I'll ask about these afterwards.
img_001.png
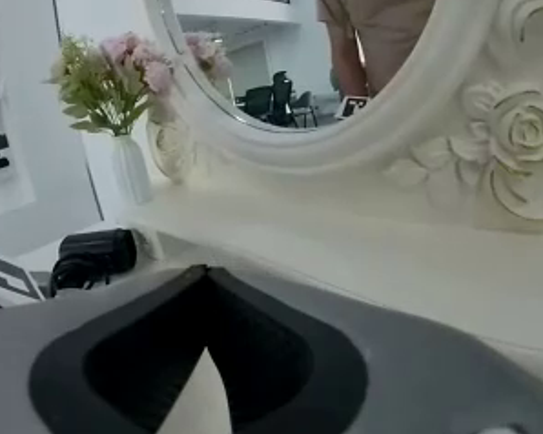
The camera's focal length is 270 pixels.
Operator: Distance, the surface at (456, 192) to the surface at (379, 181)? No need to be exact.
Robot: 0.08 m
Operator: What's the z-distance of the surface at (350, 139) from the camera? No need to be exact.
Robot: 0.28 m
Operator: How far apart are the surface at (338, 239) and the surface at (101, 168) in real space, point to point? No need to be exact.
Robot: 0.93 m
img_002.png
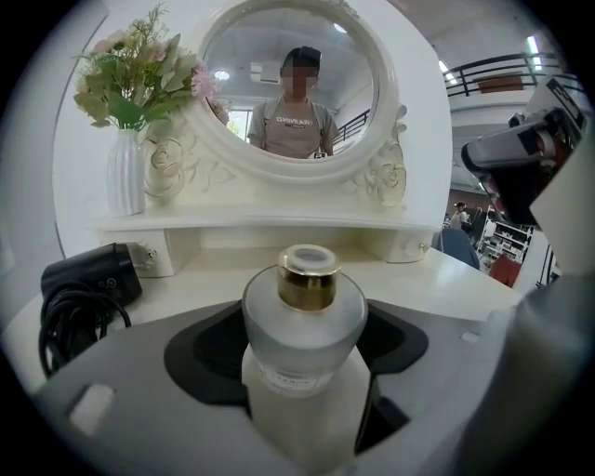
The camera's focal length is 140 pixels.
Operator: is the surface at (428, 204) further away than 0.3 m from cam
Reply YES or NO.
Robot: YES
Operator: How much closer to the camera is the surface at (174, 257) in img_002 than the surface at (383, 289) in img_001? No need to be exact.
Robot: 0.07 m
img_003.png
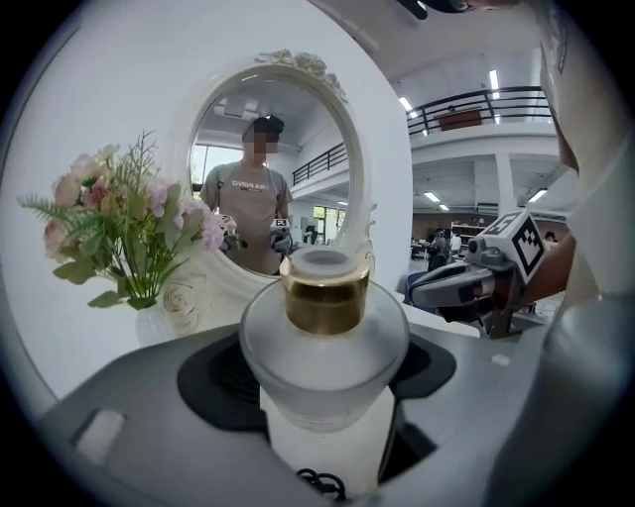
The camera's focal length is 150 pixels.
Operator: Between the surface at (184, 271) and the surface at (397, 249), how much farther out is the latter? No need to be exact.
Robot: 0.53 m
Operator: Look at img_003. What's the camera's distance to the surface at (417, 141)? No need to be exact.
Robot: 2.11 m
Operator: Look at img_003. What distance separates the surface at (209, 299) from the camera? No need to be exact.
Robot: 0.25 m
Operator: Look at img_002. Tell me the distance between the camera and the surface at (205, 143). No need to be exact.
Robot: 0.20 m
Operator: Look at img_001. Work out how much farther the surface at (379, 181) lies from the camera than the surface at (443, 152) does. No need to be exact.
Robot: 0.05 m
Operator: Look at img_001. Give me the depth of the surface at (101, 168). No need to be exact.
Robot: 0.89 m
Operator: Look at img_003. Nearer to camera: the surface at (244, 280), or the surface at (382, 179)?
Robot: The surface at (244, 280)
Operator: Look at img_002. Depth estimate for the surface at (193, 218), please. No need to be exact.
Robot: 0.15 m
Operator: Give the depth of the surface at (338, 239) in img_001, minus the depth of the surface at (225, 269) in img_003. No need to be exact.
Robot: 0.05 m
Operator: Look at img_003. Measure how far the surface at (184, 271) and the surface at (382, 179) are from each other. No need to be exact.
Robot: 0.69 m
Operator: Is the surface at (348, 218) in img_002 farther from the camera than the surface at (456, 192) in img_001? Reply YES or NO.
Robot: NO
